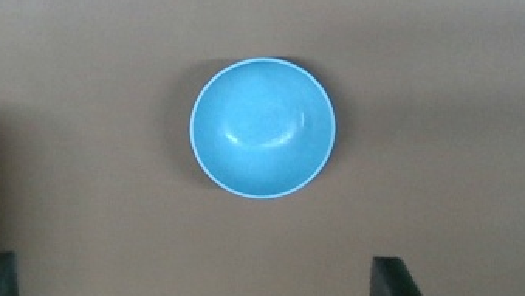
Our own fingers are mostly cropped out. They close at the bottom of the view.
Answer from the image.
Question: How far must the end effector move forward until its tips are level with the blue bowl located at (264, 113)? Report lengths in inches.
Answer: 17.2

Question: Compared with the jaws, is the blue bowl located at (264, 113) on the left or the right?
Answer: right

